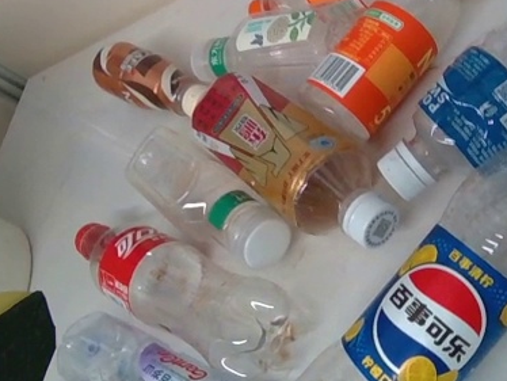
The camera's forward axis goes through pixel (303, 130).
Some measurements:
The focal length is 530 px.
<question>I need the 3D location of the barcode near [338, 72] in the camera's coordinate frame (x right, y up, z forward). What is it in metres?</question>
<answer>[0.022, 0.037, 0.344]</answer>
<question>What are the components, in metres, of the vector that starts at the fingertips and ends at the blue label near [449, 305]? Use camera axes x right, y up, z forward.</question>
<answer>[0.065, -0.046, 0.146]</answer>
